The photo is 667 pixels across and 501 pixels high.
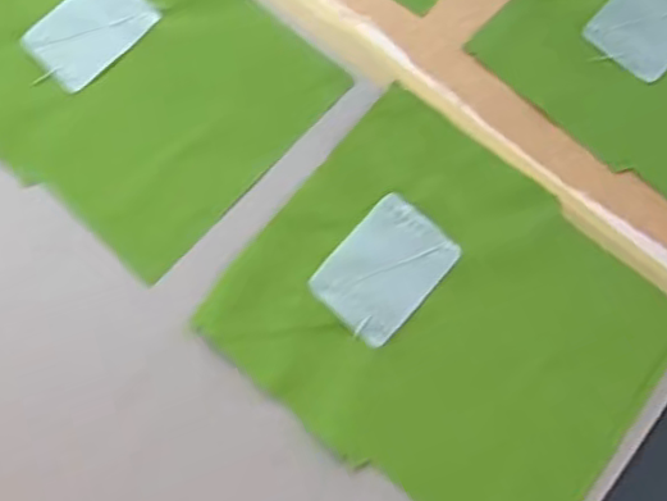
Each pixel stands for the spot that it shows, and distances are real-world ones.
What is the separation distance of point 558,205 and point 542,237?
1.7cm

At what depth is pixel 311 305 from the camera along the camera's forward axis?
13.77 inches

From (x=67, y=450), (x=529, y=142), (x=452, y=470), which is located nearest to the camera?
(x=67, y=450)

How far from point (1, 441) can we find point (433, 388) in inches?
7.09

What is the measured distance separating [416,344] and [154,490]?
127mm

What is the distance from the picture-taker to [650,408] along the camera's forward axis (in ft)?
1.189

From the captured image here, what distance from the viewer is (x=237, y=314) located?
0.341 metres

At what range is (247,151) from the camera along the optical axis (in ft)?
1.187

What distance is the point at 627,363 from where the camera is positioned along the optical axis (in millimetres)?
364

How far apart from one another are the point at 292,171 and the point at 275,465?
5.04 inches

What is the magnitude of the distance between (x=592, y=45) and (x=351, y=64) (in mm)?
120

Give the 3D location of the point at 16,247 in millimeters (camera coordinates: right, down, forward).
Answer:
(-141, 0, 332)

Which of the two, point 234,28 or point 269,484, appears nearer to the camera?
point 269,484

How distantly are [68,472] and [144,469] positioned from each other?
0.099 ft

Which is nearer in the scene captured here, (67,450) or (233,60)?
(67,450)

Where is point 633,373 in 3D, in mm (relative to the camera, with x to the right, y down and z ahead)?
(124, 50, 364)

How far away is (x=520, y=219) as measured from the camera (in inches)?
14.74

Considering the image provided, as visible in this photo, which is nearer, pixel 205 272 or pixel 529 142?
pixel 205 272

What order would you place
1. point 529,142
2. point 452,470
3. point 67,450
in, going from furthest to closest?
point 529,142 > point 452,470 > point 67,450

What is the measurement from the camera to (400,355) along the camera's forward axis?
0.353 m

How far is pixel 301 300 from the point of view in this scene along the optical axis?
1.147 feet

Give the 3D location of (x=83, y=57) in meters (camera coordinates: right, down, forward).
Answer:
(-0.121, -0.094, 0.360)

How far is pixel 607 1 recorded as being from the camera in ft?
1.323
